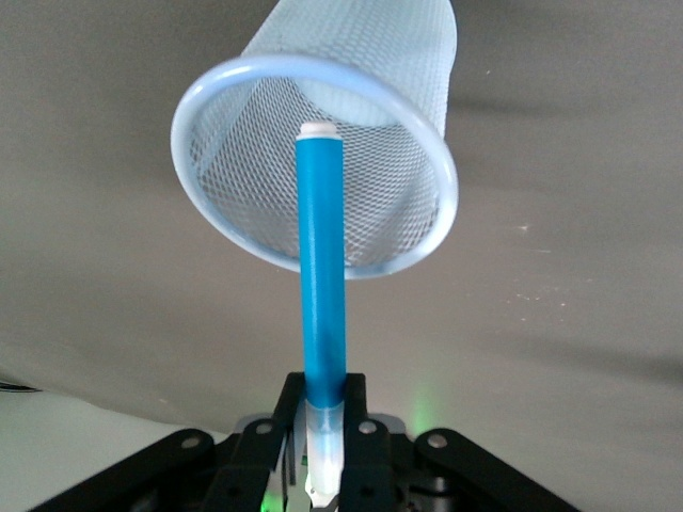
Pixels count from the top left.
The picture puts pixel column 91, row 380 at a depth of 760 mm.
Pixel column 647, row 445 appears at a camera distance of 456 mm.
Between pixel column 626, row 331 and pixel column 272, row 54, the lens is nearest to pixel column 272, row 54.
